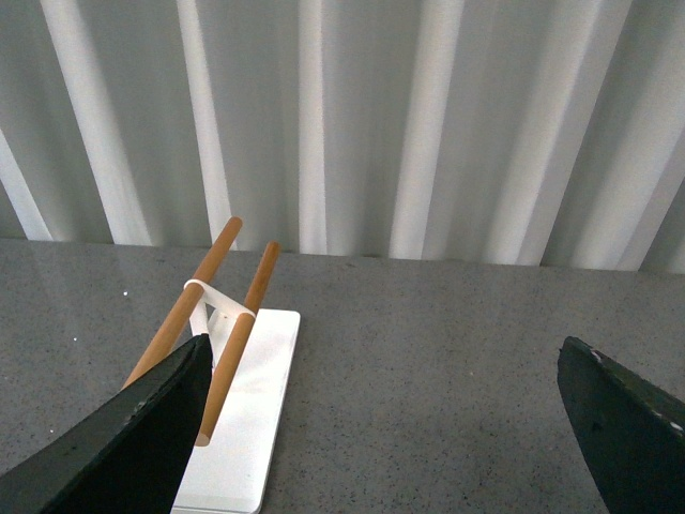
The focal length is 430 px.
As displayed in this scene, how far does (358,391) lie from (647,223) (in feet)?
1.74

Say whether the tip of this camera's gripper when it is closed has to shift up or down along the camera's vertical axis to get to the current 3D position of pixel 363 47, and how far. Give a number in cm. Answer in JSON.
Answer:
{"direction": "up", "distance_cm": 29.2}

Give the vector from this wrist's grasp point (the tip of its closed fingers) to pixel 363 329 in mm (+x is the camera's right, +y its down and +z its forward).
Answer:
(18, 60, 434)

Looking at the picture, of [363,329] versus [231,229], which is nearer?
[231,229]

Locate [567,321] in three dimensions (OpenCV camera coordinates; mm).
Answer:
(300, 77, 564)

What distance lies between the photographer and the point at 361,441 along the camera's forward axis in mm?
397

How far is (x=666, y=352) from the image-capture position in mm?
521

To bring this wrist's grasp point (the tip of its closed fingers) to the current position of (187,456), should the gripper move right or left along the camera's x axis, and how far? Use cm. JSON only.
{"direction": "left", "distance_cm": 4.1}

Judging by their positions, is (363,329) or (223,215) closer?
(363,329)

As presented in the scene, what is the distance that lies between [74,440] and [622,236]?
760 mm

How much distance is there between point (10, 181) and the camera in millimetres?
631

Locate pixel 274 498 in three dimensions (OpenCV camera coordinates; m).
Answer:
(-0.056, 0.192, 0.348)

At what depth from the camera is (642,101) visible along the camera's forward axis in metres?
0.56

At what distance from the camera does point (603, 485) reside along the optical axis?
8.5 centimetres

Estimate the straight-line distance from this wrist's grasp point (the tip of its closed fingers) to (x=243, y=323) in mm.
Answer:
276

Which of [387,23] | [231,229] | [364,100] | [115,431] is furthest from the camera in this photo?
[364,100]

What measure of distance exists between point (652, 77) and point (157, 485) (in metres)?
0.70

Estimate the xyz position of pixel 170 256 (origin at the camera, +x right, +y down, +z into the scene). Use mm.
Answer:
(-269, -12, 669)

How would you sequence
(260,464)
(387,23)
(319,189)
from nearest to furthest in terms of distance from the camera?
(260,464) < (387,23) < (319,189)

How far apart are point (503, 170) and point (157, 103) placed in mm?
507

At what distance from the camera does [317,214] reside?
65.4 cm

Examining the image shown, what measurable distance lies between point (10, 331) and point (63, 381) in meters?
0.13

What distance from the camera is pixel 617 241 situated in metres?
0.66

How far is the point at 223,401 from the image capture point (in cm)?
29.2

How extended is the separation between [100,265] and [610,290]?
768 mm

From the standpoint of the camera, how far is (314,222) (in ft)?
2.18

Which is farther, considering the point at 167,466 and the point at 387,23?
the point at 387,23
